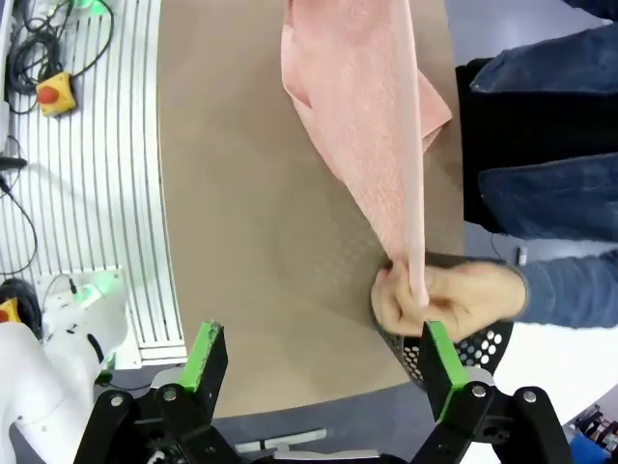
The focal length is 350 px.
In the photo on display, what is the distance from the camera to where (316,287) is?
0.647m

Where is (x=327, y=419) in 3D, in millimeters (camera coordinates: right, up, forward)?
(100, -1024, 1787)

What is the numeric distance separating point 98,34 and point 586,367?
1.863 m

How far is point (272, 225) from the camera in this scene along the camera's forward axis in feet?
2.004

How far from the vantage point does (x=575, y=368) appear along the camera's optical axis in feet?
3.096

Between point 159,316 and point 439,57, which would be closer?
point 439,57

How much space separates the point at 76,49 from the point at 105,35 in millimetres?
77

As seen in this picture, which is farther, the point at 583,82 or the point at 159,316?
the point at 159,316

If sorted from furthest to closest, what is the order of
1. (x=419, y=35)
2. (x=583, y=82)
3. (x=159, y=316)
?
1. (x=159, y=316)
2. (x=419, y=35)
3. (x=583, y=82)

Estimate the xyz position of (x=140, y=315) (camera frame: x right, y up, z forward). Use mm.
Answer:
(-381, -175, 707)

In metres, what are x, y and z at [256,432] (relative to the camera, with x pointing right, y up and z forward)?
(-0.296, -1.073, 1.700)

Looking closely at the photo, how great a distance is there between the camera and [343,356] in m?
0.685

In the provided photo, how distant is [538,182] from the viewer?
1.676 ft

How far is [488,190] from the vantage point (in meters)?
0.635

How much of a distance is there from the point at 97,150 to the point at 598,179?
93.8 centimetres

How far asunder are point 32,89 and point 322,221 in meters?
0.733

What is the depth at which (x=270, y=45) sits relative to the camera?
1.839 feet

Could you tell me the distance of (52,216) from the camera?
0.630 metres

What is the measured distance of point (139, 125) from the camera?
65.2 centimetres

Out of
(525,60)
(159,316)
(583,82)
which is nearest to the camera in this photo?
(583,82)

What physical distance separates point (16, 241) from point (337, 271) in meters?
0.745

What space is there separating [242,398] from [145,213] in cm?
43.6

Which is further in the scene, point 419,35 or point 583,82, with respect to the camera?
point 419,35
